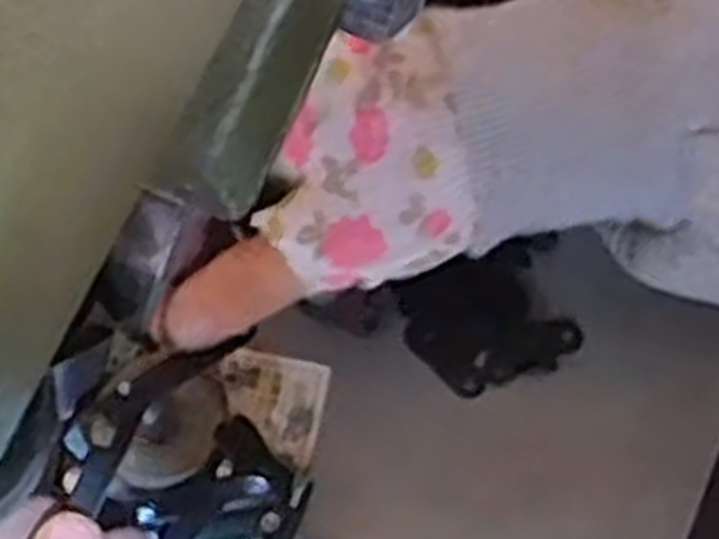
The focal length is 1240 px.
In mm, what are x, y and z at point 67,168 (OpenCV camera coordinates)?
(-29, -10, 123)

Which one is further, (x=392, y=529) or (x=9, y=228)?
(x=392, y=529)

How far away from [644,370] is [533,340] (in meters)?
0.034

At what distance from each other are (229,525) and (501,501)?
0.080 m

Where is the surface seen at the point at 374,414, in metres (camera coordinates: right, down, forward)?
(0.004, 0.044, 0.379)

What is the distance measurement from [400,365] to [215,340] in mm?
72

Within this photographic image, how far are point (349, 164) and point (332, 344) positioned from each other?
99mm

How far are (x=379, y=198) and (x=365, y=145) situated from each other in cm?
1.3

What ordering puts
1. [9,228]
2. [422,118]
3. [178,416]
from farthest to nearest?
[178,416], [422,118], [9,228]

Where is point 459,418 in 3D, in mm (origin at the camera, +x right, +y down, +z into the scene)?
(30, 45, 378)

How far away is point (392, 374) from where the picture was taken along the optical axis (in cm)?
38.2

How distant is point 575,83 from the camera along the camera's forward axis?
293mm

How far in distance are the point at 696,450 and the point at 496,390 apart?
0.197 feet

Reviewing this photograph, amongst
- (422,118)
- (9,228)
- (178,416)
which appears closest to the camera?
(9,228)

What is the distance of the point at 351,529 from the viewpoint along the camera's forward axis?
36.8cm

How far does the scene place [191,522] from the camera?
0.362 meters

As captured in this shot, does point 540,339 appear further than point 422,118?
Yes

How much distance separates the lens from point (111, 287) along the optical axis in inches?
10.15

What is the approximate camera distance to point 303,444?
14.73 inches

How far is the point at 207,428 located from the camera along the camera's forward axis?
368 millimetres

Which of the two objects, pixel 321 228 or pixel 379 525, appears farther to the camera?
pixel 379 525

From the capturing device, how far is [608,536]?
36.5 cm

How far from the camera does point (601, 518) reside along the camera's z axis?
1.202 ft
